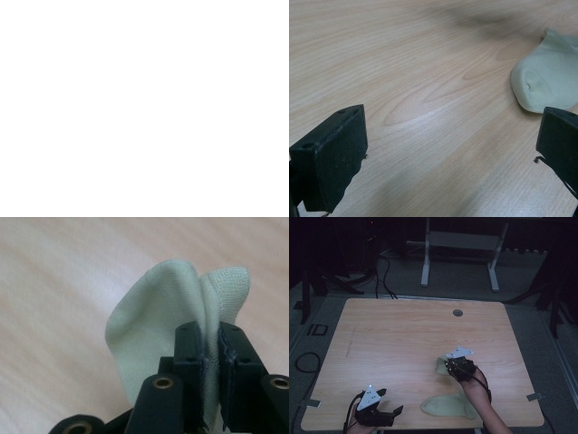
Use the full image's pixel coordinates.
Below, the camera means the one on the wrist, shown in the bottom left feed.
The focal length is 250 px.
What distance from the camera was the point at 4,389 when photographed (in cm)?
17.2

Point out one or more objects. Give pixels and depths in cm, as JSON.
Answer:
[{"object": "sock", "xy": [163, 310], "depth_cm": 13.6}]

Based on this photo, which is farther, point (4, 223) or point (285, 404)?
point (4, 223)

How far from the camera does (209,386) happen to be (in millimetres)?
87

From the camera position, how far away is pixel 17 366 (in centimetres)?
17.8

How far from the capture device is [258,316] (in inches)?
7.73

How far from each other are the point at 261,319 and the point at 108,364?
0.125 meters

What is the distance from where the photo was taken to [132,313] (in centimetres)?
14.8

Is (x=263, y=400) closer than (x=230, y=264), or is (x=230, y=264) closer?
(x=263, y=400)

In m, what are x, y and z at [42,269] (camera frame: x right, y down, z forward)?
(-0.079, -0.044, 0.215)

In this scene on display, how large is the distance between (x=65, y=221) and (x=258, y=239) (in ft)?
0.591

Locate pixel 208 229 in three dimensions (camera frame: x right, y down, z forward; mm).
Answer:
(62, -93, 240)

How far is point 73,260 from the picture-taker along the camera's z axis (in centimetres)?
21.9

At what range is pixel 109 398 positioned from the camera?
0.168 meters

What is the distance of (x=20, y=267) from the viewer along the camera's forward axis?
0.215 metres

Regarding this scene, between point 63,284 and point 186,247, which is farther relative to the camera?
point 186,247

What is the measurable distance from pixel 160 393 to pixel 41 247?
20.0 centimetres

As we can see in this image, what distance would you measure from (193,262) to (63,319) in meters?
0.116
